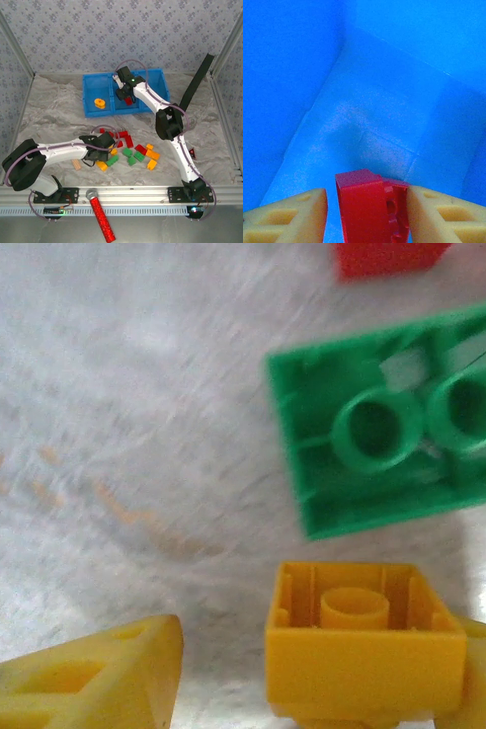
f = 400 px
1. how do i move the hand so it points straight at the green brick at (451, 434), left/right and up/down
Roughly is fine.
3 cm right / 5 cm up
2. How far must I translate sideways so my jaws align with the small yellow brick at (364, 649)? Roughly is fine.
1 cm right
